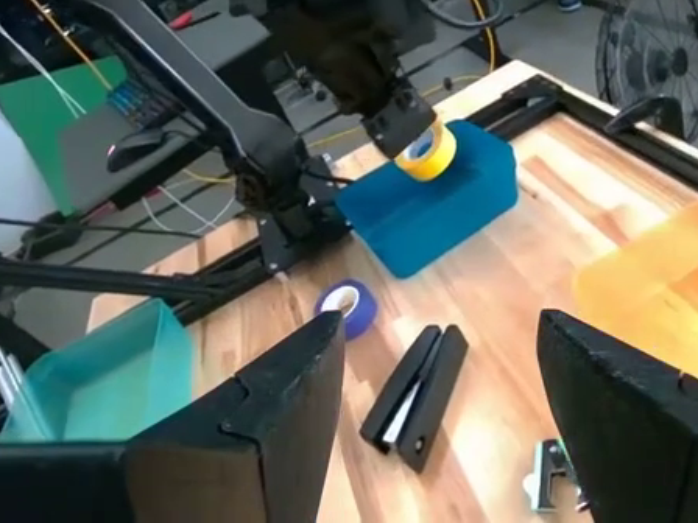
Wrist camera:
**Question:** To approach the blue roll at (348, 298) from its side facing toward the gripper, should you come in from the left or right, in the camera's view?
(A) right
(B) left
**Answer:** (A) right

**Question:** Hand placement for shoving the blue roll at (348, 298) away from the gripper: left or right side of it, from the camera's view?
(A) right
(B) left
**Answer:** (A) right

